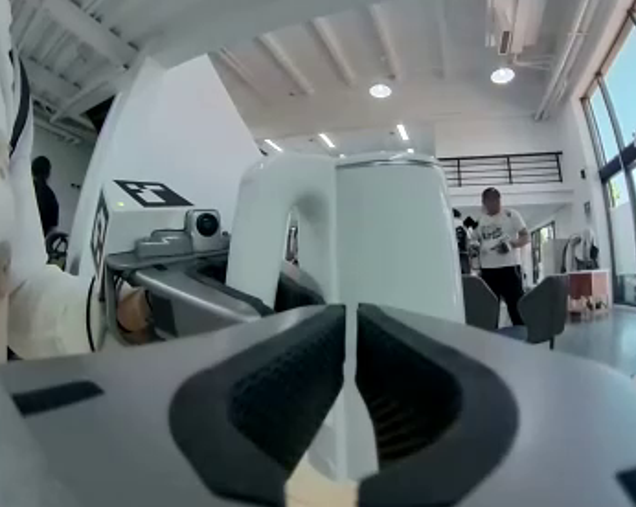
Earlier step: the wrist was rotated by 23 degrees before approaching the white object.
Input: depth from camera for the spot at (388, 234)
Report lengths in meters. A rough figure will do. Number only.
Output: 0.2
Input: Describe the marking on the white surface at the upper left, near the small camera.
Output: It is a black-and-white square marker, like a fiducial tag.
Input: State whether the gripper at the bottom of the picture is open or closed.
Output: The gripper is nearly closed, with only a narrow gap between its fingers.
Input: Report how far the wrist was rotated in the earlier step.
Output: The wrist was rotated by 23 degrees.
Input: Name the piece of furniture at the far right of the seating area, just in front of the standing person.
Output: It is a grey chair.
